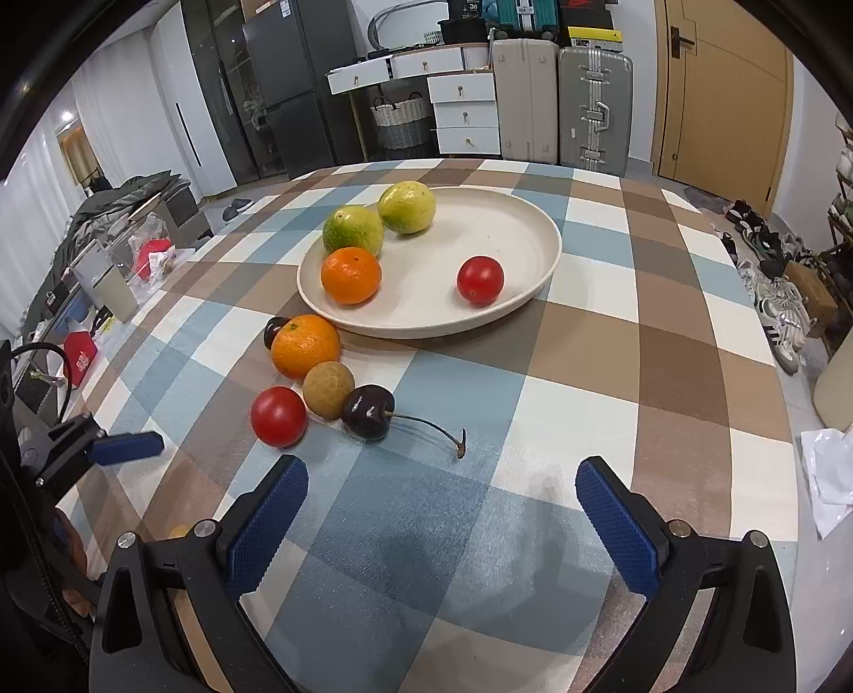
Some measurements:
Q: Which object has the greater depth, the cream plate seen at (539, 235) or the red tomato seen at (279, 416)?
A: the cream plate
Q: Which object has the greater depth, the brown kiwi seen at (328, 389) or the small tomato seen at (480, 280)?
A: the small tomato
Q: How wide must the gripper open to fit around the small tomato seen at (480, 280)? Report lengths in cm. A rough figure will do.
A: 3 cm
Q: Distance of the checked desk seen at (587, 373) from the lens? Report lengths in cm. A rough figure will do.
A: 17 cm
